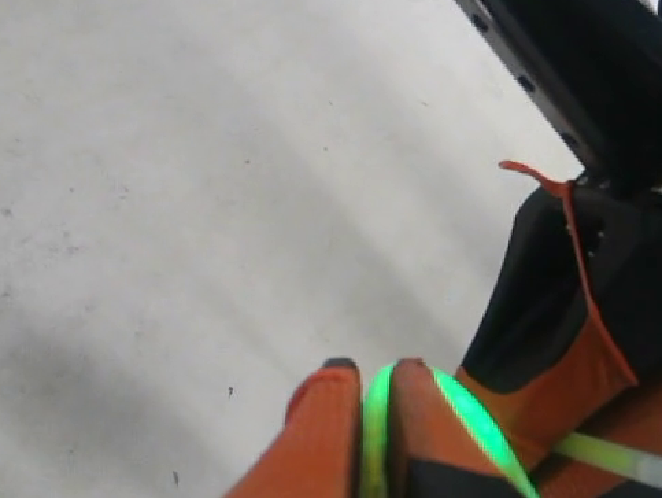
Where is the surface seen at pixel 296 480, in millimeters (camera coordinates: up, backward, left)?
(-26, -78, 4)

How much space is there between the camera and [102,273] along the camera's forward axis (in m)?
0.274

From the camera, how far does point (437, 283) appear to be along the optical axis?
1.301ft

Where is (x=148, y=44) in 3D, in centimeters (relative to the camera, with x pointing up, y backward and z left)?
(9.6, -31.9, 8.5)

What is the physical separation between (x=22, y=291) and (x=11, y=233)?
2.2cm

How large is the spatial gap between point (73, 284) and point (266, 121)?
0.134 meters

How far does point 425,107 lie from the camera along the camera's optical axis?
44.1 centimetres

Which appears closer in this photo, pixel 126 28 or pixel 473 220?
pixel 126 28

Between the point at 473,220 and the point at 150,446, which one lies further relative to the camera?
the point at 473,220

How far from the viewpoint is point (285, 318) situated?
32.2 centimetres

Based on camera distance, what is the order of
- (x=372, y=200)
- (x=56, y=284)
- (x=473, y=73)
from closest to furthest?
1. (x=56, y=284)
2. (x=372, y=200)
3. (x=473, y=73)

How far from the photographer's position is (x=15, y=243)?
0.842 feet

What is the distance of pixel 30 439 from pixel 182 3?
0.700ft

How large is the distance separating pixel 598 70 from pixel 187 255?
7.97 inches

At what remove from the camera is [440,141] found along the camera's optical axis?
439mm

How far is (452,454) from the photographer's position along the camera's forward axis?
84 mm

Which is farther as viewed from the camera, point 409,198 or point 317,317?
point 409,198

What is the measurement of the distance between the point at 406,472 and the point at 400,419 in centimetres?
1.3

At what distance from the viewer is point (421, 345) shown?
37.3 cm

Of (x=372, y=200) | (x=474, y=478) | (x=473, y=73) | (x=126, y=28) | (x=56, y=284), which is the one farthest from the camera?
(x=473, y=73)

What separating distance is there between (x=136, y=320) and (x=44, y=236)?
0.047 metres

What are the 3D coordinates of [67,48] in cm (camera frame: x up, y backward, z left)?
(8.5, -29.3, 11.1)

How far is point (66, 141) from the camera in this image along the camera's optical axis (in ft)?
0.919
